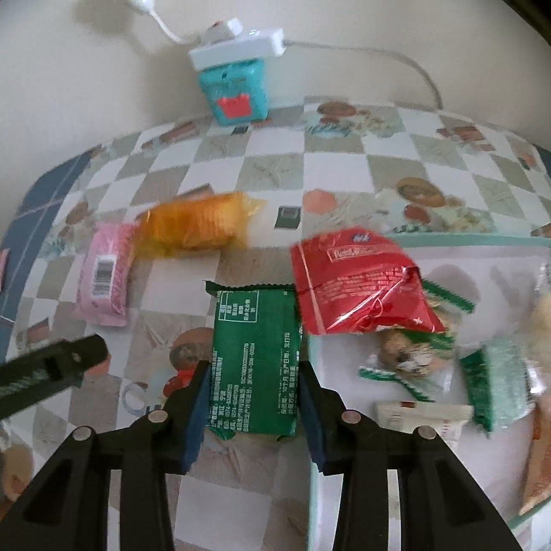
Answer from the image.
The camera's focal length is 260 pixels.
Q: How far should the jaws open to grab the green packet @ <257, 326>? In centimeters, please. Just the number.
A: 3.8
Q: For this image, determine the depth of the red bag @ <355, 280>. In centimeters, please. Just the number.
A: 12.1
